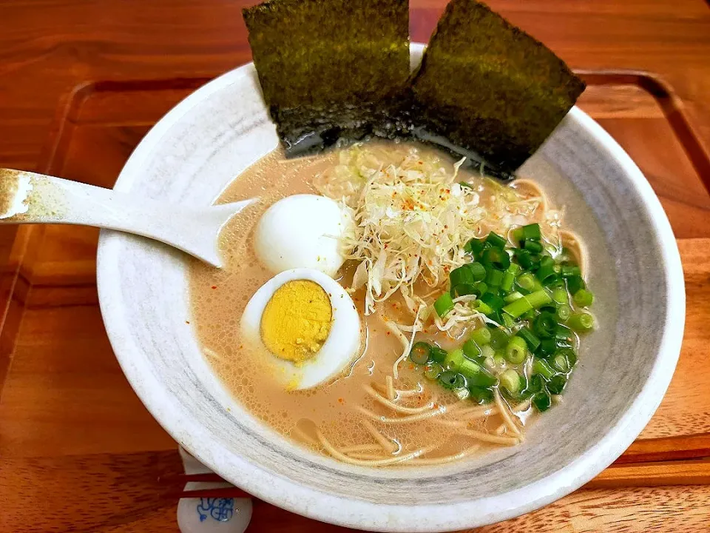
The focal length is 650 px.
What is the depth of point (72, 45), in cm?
32.5
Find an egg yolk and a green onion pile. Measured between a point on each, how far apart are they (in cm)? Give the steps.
Egg yolk: at (296, 320), depth ≈ 23.1 cm
Green onion pile: at (521, 320), depth ≈ 25.0 cm
Gap across the image ≈ 8.5 cm
Depth gap = 25.0 − 23.1 = 1.9 cm
Straight-line distance = √(gap across the image² + depth gap²) = √(8.5² + 1.9²) = 8.7 cm
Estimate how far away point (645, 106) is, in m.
0.317
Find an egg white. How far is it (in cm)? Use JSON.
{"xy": [330, 349], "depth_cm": 23.2}
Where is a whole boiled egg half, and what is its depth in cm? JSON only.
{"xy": [303, 327], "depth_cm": 23.0}
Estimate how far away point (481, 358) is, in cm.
24.3
